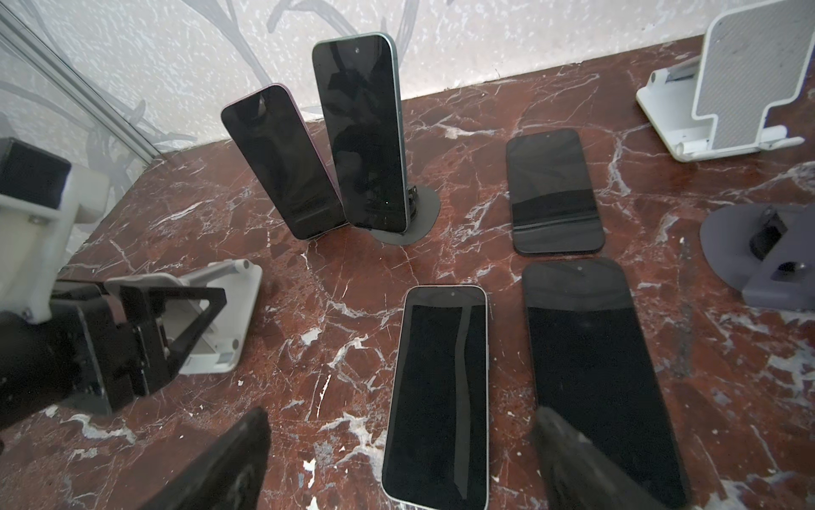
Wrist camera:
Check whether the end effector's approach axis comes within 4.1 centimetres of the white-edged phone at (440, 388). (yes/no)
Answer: No
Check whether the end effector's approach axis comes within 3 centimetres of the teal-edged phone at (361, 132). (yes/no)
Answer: No
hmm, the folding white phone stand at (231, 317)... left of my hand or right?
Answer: Left
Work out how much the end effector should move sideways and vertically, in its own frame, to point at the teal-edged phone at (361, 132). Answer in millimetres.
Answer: 26 millimetres to the left, then 67 millimetres up
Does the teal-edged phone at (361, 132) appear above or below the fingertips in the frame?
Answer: Above
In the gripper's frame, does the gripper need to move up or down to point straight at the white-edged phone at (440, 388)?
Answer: Down
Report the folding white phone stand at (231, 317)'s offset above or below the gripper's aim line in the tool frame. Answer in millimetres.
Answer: 99 millimetres down
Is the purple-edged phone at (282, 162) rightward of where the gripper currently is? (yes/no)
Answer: No
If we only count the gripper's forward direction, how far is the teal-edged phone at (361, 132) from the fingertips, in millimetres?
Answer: Around 193 millimetres
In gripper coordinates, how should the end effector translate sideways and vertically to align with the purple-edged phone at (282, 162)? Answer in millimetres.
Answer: 115 millimetres to the left, then 35 millimetres up
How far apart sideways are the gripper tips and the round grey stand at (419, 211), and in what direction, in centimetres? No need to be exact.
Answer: 3 centimetres to the right
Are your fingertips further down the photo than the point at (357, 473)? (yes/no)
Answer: No
